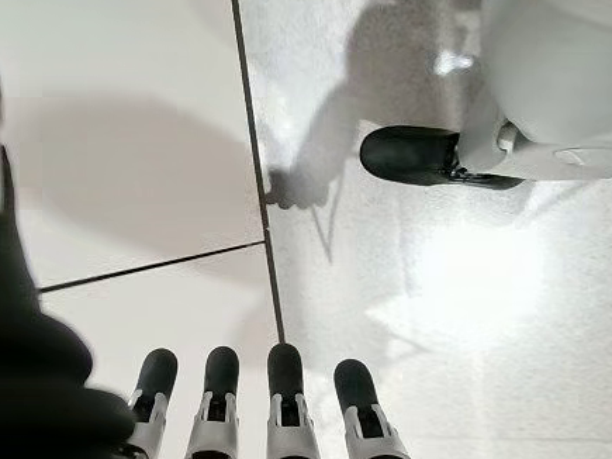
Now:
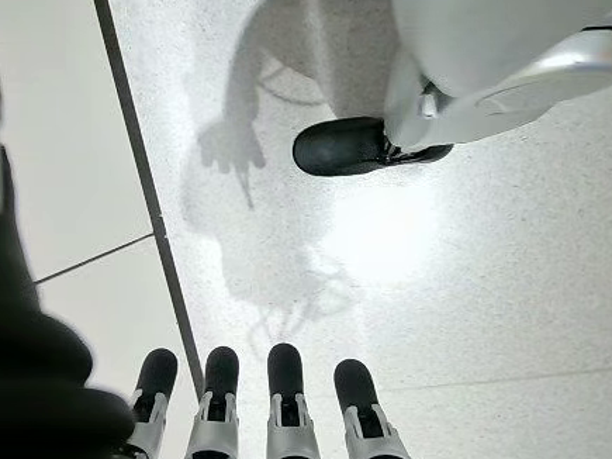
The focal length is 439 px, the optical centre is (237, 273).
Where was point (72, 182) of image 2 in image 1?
[206, 176]
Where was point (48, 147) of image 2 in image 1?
[191, 141]
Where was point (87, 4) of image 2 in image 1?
[229, 25]
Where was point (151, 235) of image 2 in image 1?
[260, 242]
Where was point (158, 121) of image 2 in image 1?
[275, 137]
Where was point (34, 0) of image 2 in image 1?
[192, 14]
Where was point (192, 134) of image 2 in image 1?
[307, 149]
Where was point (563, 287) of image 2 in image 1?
out of view
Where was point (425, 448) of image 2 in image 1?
out of view
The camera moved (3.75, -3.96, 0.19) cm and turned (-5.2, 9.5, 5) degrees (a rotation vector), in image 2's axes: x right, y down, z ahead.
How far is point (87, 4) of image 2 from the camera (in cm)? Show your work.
Match in image 1: (229, 25)
Lens distortion: too large to triangulate
Depth by eye ≈ 45.6 cm
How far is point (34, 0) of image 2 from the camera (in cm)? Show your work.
Match in image 1: (192, 14)
Lens distortion: too large to triangulate
Depth by eye ≈ 36.3 cm
